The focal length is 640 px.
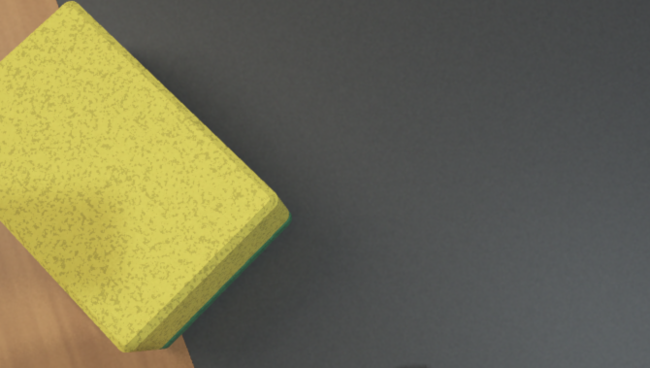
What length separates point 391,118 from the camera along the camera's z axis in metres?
0.214

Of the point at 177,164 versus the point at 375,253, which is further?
the point at 375,253

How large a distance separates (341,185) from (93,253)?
3.09 inches

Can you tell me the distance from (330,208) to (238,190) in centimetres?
4.1

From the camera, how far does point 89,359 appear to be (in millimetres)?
205

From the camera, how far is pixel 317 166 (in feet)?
0.698

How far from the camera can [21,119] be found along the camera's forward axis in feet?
0.619

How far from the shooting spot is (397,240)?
8.08 inches

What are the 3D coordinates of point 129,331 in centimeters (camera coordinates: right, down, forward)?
(-5.2, 3.9, 17.2)

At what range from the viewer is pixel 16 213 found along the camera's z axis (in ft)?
0.599

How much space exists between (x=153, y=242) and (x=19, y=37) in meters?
0.106

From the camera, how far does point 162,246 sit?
177 millimetres

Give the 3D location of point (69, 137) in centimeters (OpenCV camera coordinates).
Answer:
(-7.3, -1.3, 18.6)

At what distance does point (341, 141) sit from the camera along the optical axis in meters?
0.214

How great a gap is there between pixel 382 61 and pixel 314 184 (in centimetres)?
4.9

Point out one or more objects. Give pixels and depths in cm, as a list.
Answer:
- sponge (110,181): 18.2 cm
